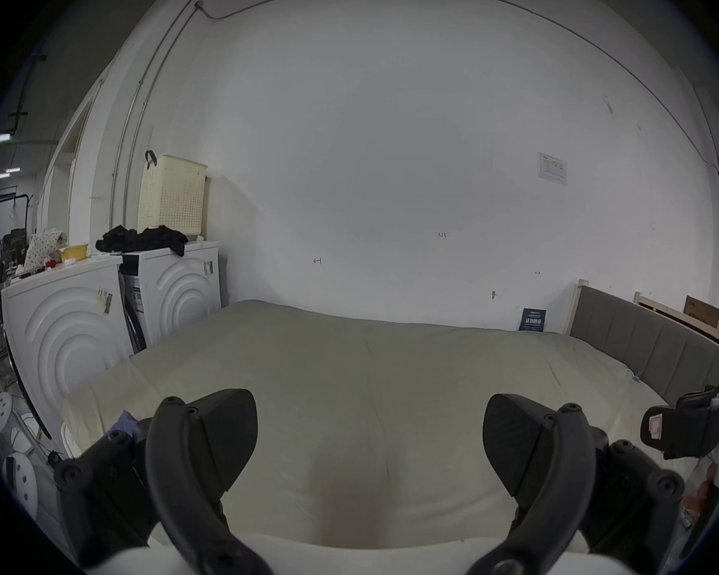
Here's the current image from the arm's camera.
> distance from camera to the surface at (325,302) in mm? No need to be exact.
About 1297mm
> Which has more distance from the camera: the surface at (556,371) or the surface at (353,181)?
The surface at (353,181)
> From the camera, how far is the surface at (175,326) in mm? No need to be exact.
About 898mm
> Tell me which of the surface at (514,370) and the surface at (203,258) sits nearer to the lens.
The surface at (514,370)
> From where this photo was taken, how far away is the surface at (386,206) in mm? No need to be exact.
About 1144mm
